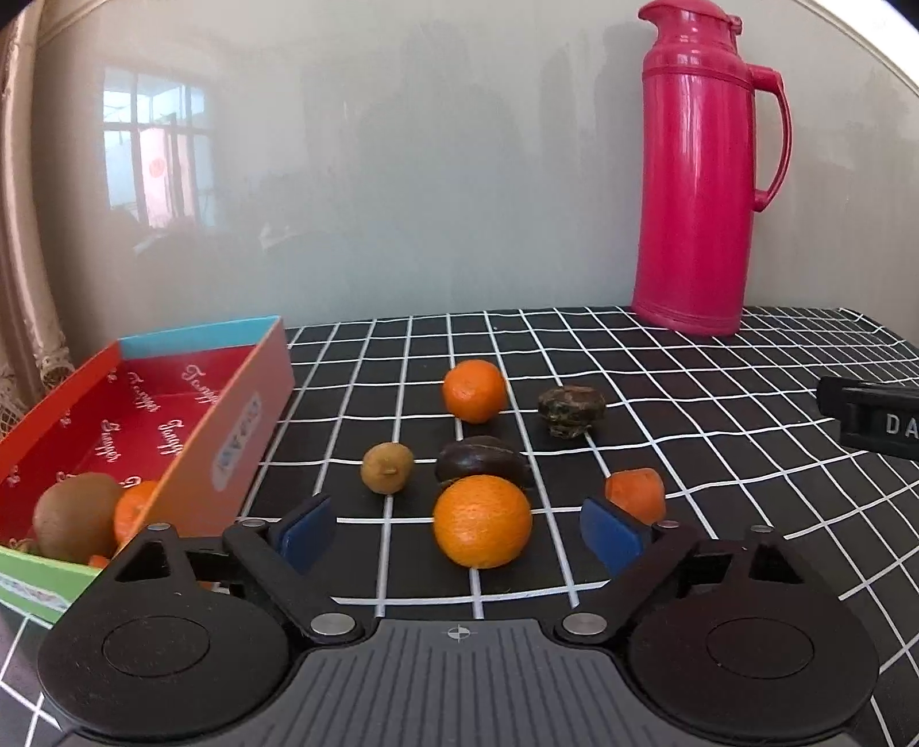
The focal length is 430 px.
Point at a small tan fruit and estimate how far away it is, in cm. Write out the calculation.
Pixel: (386, 467)
Edges: (380, 494), (393, 442)
Span in the image = √((393 − 380)² + (494 − 442)²) = 54 px
Actual span ≈ 2.7 cm
Depth = focal length × actual span / span in the image = 430 × 2.7 / 54 = 21.5 cm
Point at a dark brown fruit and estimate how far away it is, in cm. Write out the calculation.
Pixel: (480, 463)
Edges: (436, 459), (524, 461)
Span in the image = √((524 − 436)² + (461 − 459)²) = 88 px
Actual span ≈ 4.0 cm
Depth = focal length × actual span / span in the image = 430 × 4.0 / 88 = 19.5 cm
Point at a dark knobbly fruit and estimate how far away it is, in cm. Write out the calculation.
Pixel: (570, 409)
Edges: (545, 424), (600, 392)
Span in the image = √((600 − 545)² + (424 − 392)²) = 64 px
Actual span ≈ 3.9 cm
Depth = focal length × actual span / span in the image = 430 × 3.9 / 64 = 26.2 cm
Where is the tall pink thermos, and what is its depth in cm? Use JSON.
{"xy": [698, 173], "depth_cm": 33.2}
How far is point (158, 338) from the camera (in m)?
0.293
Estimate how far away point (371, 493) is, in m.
0.218
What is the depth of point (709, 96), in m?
0.286
